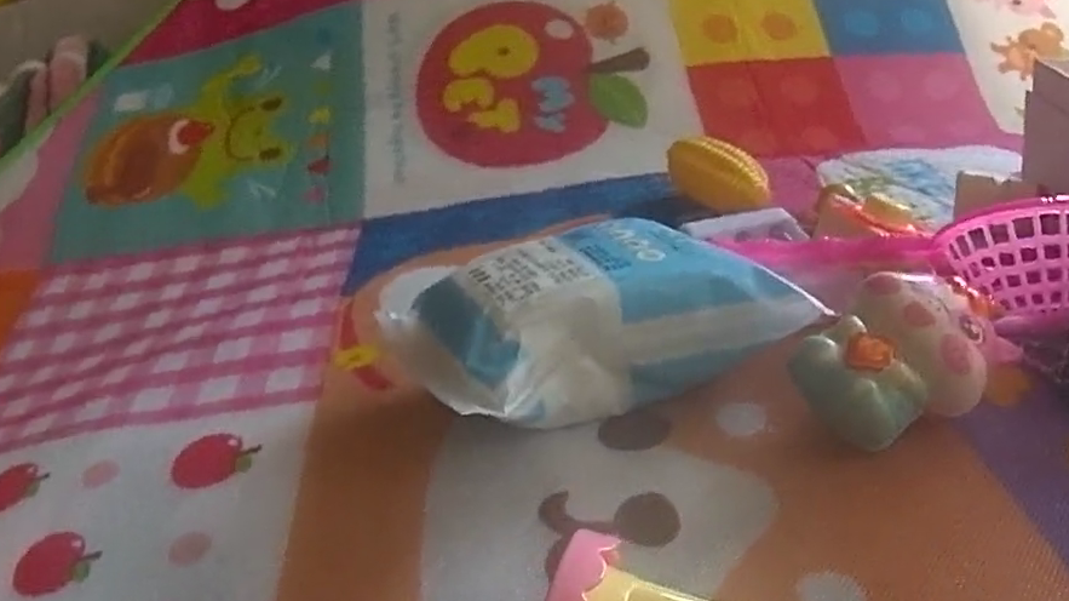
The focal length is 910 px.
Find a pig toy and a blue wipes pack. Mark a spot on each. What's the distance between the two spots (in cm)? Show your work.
Pig toy: pixel (904, 360), depth ≈ 25.2 cm
Blue wipes pack: pixel (590, 324), depth ≈ 26.4 cm
Offset in the image plane ≈ 9.1 cm
Depth offset = 26.4 − 25.2 = 1.2 cm
Straight-line distance = √(offset in the image plane² + depth offset²) = √(9.1² + 1.2²) = 9.2 cm
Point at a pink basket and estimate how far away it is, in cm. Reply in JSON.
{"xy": [1045, 252], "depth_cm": 26.8}
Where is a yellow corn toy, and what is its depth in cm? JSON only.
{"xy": [720, 170], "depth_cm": 41.2}
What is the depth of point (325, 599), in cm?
23.1
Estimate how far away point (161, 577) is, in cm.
24.1
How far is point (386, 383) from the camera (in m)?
0.323
